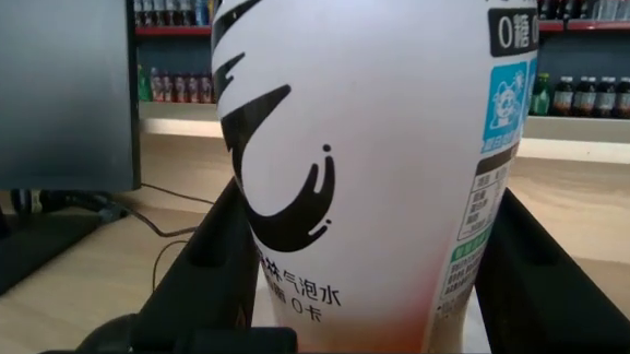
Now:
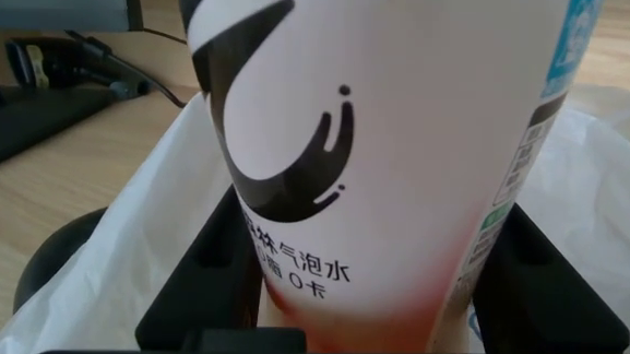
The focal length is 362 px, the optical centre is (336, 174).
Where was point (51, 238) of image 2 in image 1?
[84, 343]
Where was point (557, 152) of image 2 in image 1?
hidden
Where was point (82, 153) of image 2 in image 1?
[80, 273]
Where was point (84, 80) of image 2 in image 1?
[74, 205]
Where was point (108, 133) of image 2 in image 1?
[99, 255]
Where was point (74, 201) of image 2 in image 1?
[81, 314]
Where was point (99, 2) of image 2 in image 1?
[114, 172]
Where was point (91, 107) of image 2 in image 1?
[83, 232]
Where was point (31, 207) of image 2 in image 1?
[47, 320]
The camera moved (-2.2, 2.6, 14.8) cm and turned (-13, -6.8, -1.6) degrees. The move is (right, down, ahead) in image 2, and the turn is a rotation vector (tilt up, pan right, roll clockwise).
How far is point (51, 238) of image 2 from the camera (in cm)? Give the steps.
In image 1: (84, 343)
Lens distortion: small
Corrected for the turn = (84, 343) rotated by (13, 6.8, 1.6) degrees = (155, 238)
Disparity in x = 155 - 51 = 104 px
Pixels from centre = 155 - 336 = -181 px
Depth = (focal length · move right - pixels from centre · move ahead) / disparity = (362 · (-2.2) - (-181) · 14.8) / 104 = (-796.4 - (-2678.8)) / 104 = 1882.4 / 104 = 18.1 cm
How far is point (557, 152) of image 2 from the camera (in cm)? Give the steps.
In image 1: hidden, so can't triangulate
Estimated depth ≈ 19.4 cm
